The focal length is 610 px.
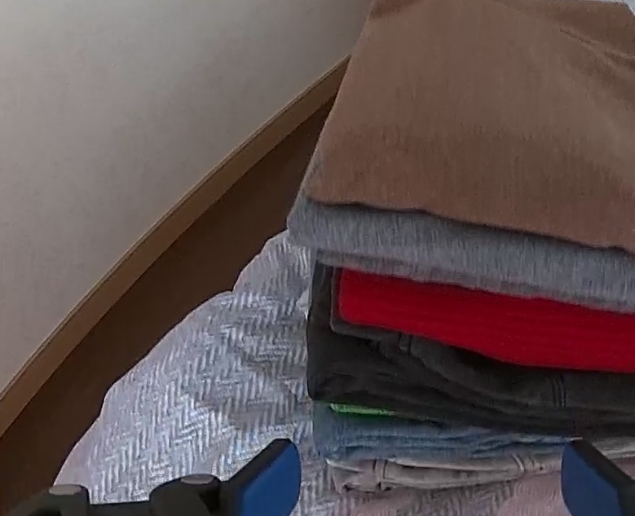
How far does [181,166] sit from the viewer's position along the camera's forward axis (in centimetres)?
149.5

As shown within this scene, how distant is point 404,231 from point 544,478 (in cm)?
26.1

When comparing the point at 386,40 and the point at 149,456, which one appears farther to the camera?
the point at 149,456

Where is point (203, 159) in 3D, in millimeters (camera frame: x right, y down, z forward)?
(-299, -254, 1541)

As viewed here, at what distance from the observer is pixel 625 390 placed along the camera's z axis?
0.977 feet

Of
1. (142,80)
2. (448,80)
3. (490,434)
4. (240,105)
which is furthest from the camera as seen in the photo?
(240,105)

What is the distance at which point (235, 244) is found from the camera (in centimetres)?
148.0

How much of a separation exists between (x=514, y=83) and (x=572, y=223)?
0.240 feet

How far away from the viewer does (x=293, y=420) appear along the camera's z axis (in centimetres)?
46.8

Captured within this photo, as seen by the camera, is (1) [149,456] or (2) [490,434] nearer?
(2) [490,434]

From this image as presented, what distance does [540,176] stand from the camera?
0.23 meters

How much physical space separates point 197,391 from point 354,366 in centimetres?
20.6

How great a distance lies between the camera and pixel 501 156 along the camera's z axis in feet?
0.78

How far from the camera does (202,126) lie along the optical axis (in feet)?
4.92

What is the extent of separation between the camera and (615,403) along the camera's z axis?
29.7cm

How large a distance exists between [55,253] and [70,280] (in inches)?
3.29

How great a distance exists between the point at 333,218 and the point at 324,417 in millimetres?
160

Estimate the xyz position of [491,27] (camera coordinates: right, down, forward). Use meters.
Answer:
(0.087, -0.124, 0.296)

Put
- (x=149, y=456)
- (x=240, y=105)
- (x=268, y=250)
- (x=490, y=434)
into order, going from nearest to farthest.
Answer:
(x=490, y=434) < (x=149, y=456) < (x=268, y=250) < (x=240, y=105)

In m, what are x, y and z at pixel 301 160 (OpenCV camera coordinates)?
(-0.048, -0.262, 1.620)

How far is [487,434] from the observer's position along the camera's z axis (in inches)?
14.34

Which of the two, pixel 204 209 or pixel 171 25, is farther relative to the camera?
pixel 204 209

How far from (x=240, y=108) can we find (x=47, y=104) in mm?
543
